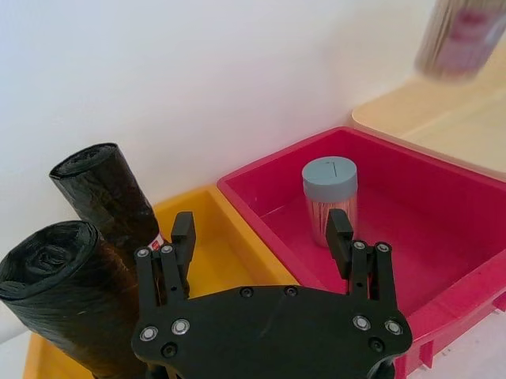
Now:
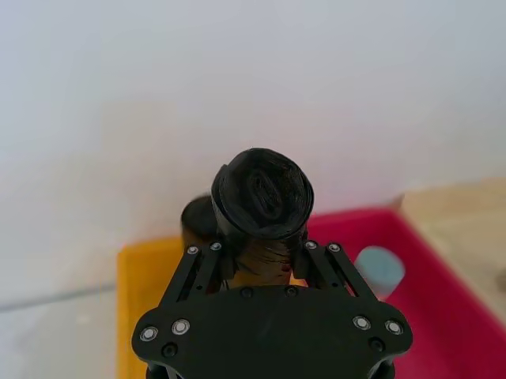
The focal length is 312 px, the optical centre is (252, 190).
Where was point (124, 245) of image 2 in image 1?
hidden
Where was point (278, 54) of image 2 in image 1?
out of view
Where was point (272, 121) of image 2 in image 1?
[139, 57]
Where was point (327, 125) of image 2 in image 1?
[205, 45]
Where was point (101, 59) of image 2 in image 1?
out of view
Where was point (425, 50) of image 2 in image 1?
out of view
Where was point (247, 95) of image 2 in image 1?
[94, 33]
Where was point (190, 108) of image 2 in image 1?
[38, 65]
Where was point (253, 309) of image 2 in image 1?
on the gripper
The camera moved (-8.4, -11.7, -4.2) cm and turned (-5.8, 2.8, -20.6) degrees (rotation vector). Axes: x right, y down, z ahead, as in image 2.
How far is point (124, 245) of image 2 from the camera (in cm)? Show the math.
Match in image 1: hidden, so can't triangulate
Depth by eye ≈ 36.2 cm
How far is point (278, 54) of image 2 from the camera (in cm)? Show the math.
Match in image 1: out of view, so can't triangulate
Depth by eye ≈ 27.2 cm
